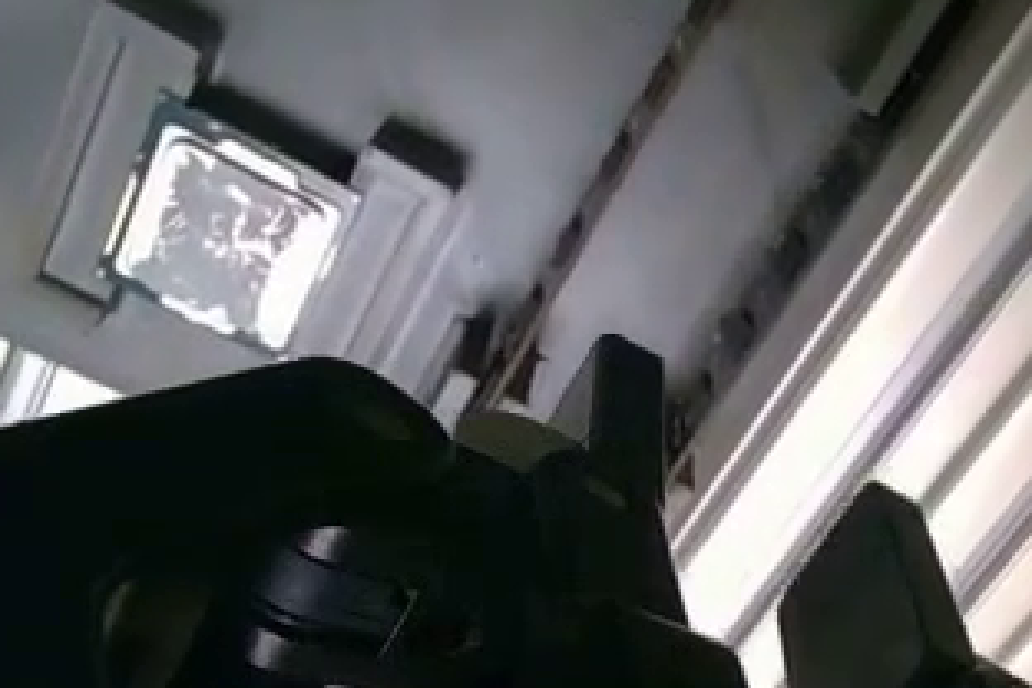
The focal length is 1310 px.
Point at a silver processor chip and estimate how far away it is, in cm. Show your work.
Pixel: (226, 236)
Endpoints: (133, 186), (323, 280)
Apparent size = √((323 - 133)² + (280 - 186)²) = 212 px
True size ≈ 3.5 cm
Depth = focal length · true size / apparent size = 1310 · 3.5 / 212 = 21.6 cm
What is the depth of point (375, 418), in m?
0.107
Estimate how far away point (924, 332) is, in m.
0.264
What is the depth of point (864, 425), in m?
0.274
